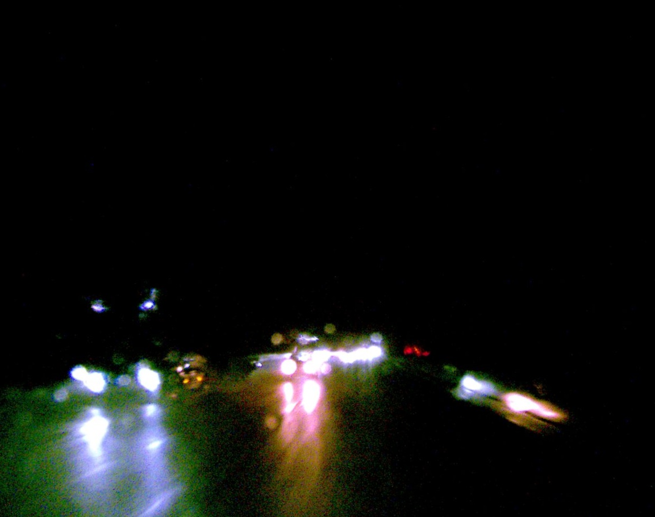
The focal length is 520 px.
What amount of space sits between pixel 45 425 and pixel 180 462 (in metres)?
7.02

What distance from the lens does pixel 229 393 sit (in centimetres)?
2034

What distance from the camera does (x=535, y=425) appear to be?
851 centimetres

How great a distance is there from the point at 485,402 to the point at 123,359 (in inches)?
468

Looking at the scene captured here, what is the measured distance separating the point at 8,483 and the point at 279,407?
28.6 ft

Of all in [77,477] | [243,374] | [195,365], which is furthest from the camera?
[243,374]

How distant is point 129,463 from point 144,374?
9831mm

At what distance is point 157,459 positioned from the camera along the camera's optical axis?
8.09m

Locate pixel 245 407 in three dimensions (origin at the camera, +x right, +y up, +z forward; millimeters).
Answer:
(-2507, -4504, 15444)

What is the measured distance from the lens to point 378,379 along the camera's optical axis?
25548 mm

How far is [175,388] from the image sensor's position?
59.9 feet

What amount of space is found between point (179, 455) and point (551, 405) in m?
6.19

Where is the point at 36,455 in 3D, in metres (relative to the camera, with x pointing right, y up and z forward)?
(-5.02, -3.39, 8.78)

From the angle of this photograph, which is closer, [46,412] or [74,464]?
[74,464]

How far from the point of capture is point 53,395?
21.8 m

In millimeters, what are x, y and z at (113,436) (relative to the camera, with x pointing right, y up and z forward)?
(-4490, -3702, 10643)

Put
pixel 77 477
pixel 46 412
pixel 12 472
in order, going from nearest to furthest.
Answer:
pixel 77 477 → pixel 12 472 → pixel 46 412

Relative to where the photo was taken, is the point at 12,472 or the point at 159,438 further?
the point at 159,438

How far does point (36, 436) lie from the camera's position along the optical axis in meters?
11.1

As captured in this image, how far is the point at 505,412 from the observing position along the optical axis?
33.8 ft

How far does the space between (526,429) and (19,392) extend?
886 inches

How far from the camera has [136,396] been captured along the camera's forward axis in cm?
1708

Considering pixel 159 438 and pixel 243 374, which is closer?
pixel 159 438
